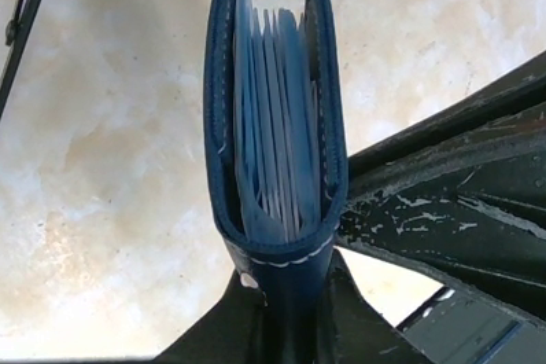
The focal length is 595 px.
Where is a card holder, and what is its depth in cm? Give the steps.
Location: (277, 109)
Endpoints: (210, 197), (345, 183)
Size in pixels = √((345 − 210)² + (197 − 183)²) = 136 px
Actual size ≈ 2.2 cm
Depth = focal length × actual size ÷ size in pixels = 595 × 2.2 ÷ 136 = 9.6 cm
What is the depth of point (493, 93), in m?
0.131
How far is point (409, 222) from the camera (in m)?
0.140
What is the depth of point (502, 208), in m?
0.131
